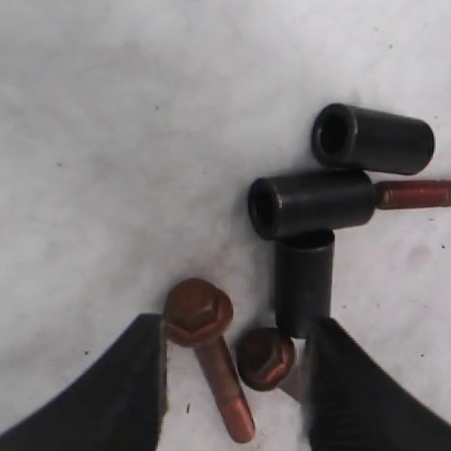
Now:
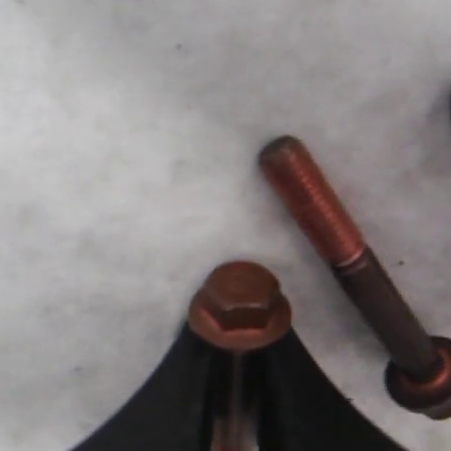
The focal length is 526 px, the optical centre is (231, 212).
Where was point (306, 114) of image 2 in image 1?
[151, 208]
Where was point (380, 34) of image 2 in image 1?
[203, 156]
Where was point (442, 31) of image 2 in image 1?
[241, 155]
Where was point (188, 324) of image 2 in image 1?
on the gripper
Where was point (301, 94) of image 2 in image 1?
[149, 195]
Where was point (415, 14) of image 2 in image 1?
[224, 144]
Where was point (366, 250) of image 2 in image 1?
moved
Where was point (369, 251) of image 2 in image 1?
moved
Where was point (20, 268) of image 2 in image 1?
out of view
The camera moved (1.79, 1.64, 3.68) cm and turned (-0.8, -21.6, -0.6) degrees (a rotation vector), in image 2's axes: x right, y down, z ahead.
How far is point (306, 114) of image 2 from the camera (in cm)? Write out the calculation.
Same point in image 1: (151, 208)
Lens distortion: small
Corrected for the turn = (151, 208) rotated by (0.8, 21.6, 0.6) degrees = (352, 201)
Disparity in y = 201 - 114 = 87 px
Pixels from centre = 201 - 212 = -11 px
Depth = (focal length · move down - pixels from centre · move ahead) / disparity = (526 · 1.64 - (-11) · 3.68) / 87 = (862.64 - (-40.48)) / 87 = 903.12 / 87 = 10.4 cm
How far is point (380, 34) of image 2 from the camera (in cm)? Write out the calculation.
Same point in image 1: (203, 156)
Lens distortion: small
Corrected for the turn = (203, 156) rotated by (0.8, 21.6, 0.6) degrees = (408, 146)
Disparity in y = 146 - 34 = 112 px
Pixels from centre = 146 - 212 = -66 px
Depth = (focal length · move down - pixels from centre · move ahead) / disparity = (526 · 1.64 - (-66) · 3.68) / 112 = (862.64 - (-242.88)) / 112 = 1105.52 / 112 = 9.9 cm
